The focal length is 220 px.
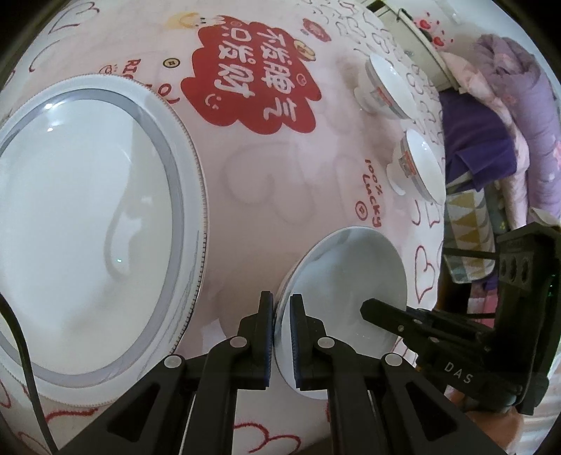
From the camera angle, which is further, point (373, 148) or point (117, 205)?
point (373, 148)

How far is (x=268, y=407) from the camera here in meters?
0.135

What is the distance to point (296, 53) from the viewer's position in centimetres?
19.0

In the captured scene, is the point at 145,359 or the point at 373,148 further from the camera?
the point at 373,148

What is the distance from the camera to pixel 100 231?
0.093 m

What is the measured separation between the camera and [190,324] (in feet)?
0.378

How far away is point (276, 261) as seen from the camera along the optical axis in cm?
15.0

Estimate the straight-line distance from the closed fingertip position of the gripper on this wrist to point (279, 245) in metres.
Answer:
0.040

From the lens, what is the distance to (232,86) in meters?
0.145

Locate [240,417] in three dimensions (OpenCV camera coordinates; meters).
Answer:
(-0.031, 0.126, 0.121)

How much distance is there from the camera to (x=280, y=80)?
0.171 meters

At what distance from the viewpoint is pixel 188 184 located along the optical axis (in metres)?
0.119

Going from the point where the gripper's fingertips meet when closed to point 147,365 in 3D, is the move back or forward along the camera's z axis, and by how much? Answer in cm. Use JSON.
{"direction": "back", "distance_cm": 3.9}

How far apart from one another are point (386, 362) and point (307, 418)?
14.6 centimetres

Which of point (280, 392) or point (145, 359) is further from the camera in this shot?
point (280, 392)

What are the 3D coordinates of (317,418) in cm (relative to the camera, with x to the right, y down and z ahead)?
(3.2, 16.3, 15.6)

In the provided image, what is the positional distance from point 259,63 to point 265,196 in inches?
5.58

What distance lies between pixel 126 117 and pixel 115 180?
4.8 centimetres

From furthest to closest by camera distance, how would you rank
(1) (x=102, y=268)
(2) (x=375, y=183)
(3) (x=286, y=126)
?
(2) (x=375, y=183), (3) (x=286, y=126), (1) (x=102, y=268)

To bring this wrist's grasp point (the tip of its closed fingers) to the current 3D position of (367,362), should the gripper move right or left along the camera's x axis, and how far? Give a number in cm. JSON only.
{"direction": "right", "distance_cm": 3.0}

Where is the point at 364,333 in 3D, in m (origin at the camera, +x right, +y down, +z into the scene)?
(0.069, 0.077, 0.169)

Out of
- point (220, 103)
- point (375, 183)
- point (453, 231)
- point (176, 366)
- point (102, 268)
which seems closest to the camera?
point (176, 366)

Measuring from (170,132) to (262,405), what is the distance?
0.201 meters

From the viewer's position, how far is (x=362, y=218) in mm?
204

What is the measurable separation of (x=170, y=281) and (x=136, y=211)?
0.045m

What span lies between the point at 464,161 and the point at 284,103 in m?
0.664

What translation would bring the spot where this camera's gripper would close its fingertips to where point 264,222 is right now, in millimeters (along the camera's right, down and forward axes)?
(-12, -48, 18)
